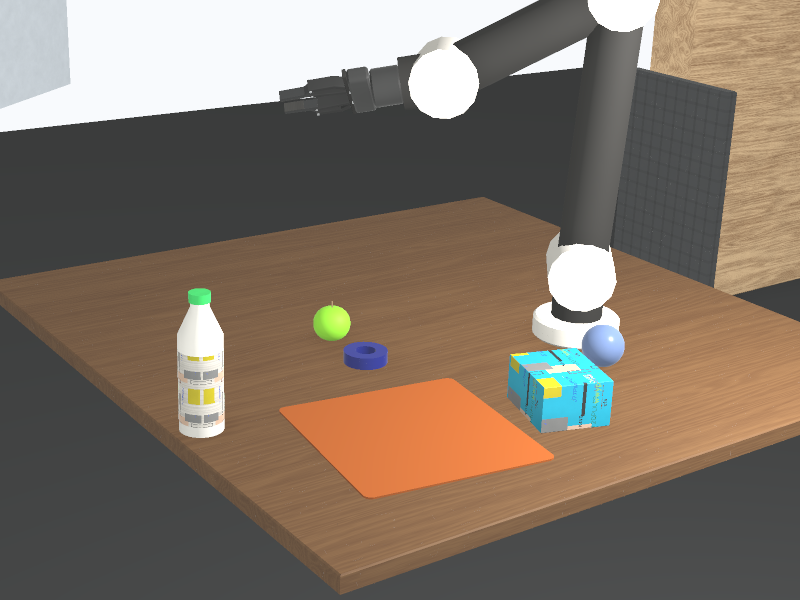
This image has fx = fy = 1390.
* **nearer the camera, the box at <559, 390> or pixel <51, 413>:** The box at <559, 390>.
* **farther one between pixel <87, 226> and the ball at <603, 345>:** Pixel <87, 226>.
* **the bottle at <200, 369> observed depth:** 1.85 meters.
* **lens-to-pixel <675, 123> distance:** 3.94 meters.
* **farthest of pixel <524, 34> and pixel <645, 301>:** Pixel <645, 301>.
